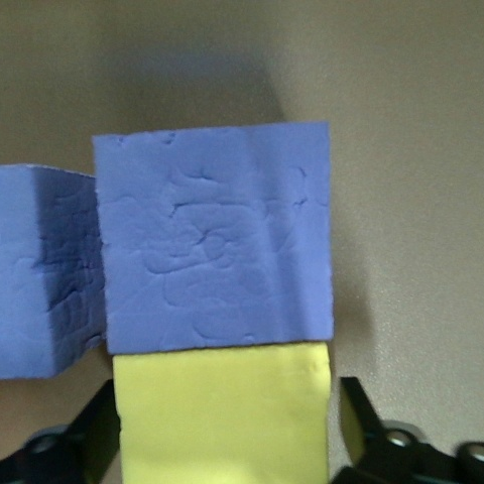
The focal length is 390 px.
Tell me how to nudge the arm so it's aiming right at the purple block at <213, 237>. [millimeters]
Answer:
left by 2 mm / up by 68 mm
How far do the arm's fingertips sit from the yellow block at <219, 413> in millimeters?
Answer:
60 mm
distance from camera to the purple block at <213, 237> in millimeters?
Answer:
103 mm
